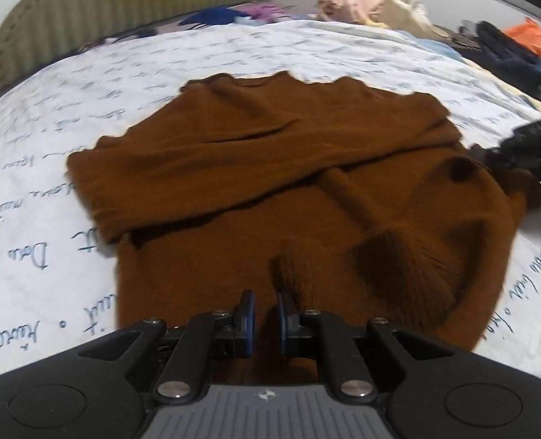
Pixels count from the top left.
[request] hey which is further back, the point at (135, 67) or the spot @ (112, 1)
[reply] spot @ (112, 1)
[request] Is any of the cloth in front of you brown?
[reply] Yes, there is a brown piece of clothing in front of me.
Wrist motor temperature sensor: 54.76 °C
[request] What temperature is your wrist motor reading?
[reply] My wrist motor is reading 54.76 °C.
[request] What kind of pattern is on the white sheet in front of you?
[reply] Small dark printed letters and doodles
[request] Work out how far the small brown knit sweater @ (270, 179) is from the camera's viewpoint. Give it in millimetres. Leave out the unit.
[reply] 236
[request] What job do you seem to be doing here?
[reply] I seem to be folding or spreading out a garment on a bed.
